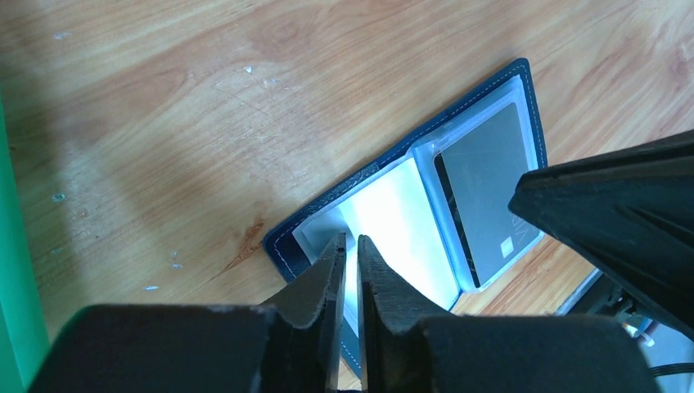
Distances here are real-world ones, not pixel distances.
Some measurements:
- Distance from the point at (511, 274) to the point at (465, 294)? No need to be exact. Reply in plain English.
- Straight-line distance, the point at (465, 294) to the point at (511, 274): 4 cm.
- Distance from the point at (456, 205) to the point at (628, 106)? No need to be exact. Reply in plain English.
- Straight-line distance, the point at (628, 106) to the point at (456, 205): 19 cm.
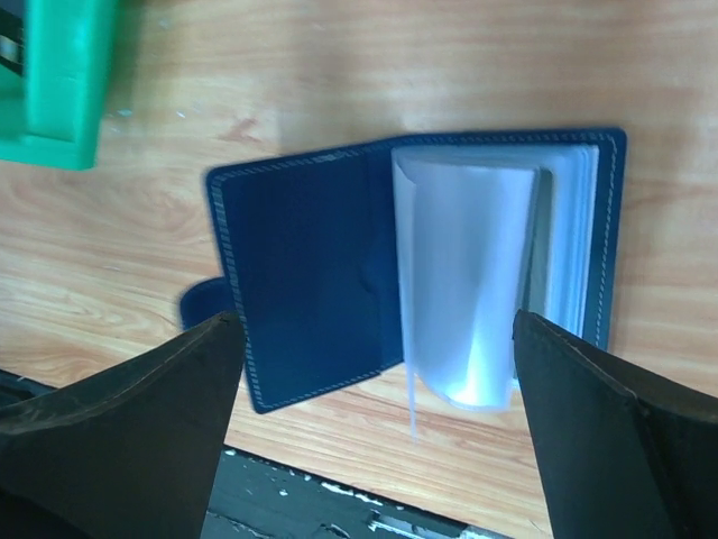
- Distance from the point at (368, 55) to the point at (84, 386)? No need to be exact. Reply in plain English.
- Straight-line distance, the point at (84, 386) to the point at (368, 55): 15 cm.
- Distance from the point at (0, 362) to the point at (233, 227)? No need to be exact. Reply in plain English.
- Straight-line distance, the point at (233, 227) to the point at (0, 362): 38 cm.
